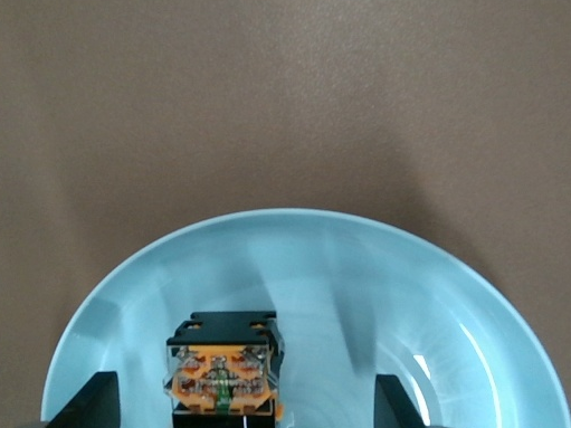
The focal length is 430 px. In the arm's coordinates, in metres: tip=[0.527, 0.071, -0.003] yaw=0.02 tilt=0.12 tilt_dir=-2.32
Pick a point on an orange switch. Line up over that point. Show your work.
Orange switch: at (224, 392)
Where the gripper would land: (246, 397)
Error right in the image ≈ -0.004 m
Error up in the image ≈ 0.015 m
Image right, in the arm's axes = (cos(yaw), sin(yaw)) = (cos(0.02), sin(0.02)) = (1.000, 0.020)
Image up, in the arm's axes = (-sin(yaw), cos(yaw)) = (-0.020, 1.000)
Move = error right × image right + error up × image up = -0.004 × (1.000, 0.020) + 0.015 × (-0.020, 1.000) = (-0.004, 0.015) m
Goal = tip + move = (0.527, 0.071) + (-0.004, 0.015) = (0.523, 0.086) m
Length of the move = √((-0.004)² + 0.015²) = 0.016 m
Lined up already (within 0.02 m)? 0.016 < 0.02, so yes
